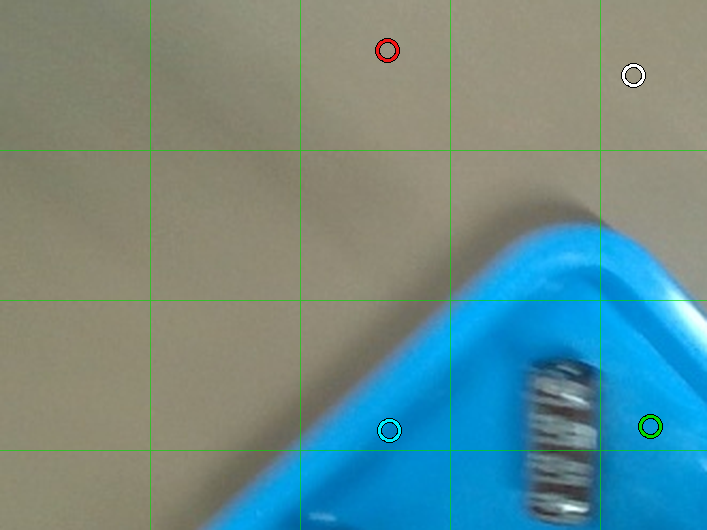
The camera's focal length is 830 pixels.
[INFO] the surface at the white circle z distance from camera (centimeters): 31.8
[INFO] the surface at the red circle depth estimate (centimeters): 33.3
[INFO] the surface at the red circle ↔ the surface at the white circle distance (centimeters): 9.7
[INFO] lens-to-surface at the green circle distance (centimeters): 33.4
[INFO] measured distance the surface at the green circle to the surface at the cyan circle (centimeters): 11.0
